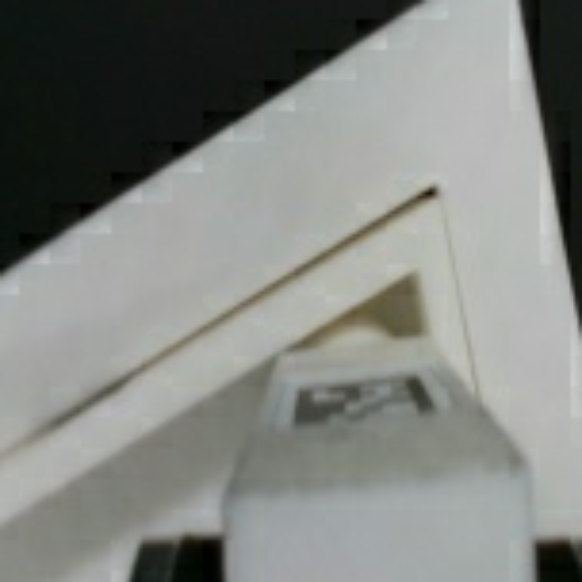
[request] How far is point (534,319) from me, looking through this camera in cm? Leave out the unit.
[reply] 11.1
[request] How far is point (74,158) from me, looking through this camera in cm? Leave out the unit.
[reply] 15.6
[request] How far is point (227,327) from me, looking through this camera in cm? Leave out the unit.
[reply] 12.2
